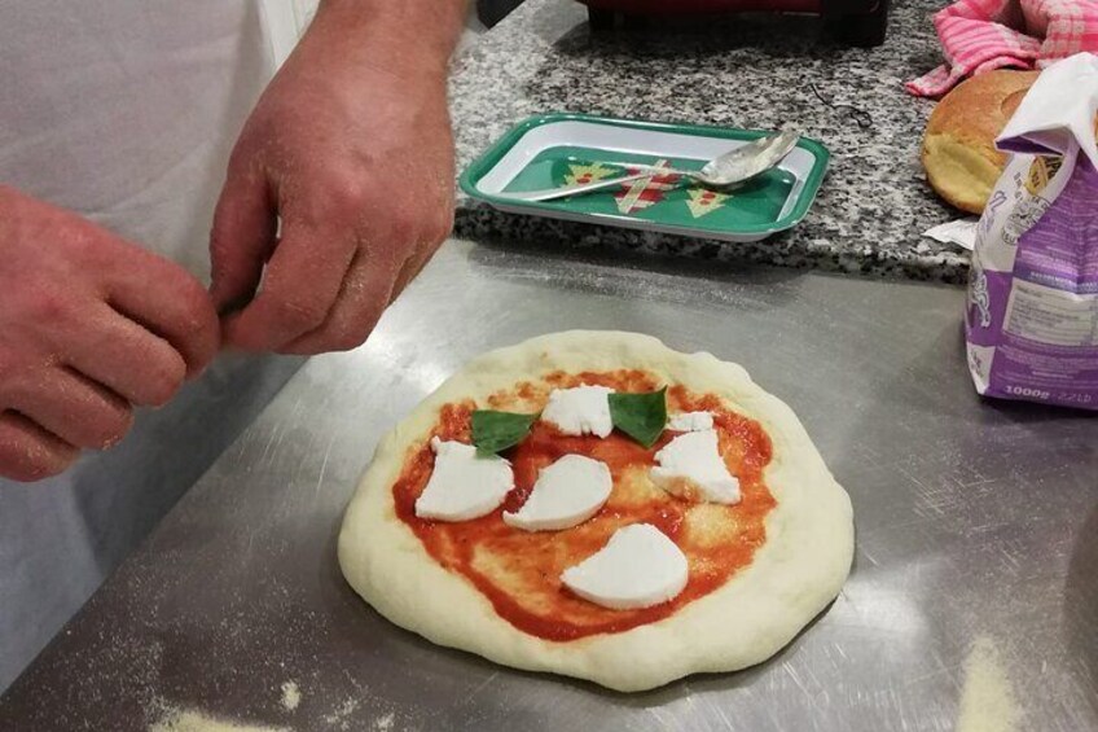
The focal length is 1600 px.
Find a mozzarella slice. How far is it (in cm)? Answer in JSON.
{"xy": [631, 570], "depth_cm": 84.9}
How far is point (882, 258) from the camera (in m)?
1.070
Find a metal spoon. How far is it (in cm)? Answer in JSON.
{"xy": [707, 176], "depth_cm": 115.3}
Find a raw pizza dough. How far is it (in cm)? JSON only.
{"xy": [638, 649], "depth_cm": 82.4}
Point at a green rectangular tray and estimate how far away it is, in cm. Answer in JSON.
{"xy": [653, 194], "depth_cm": 115.1}
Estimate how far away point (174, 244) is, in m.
0.944
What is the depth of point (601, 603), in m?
0.846
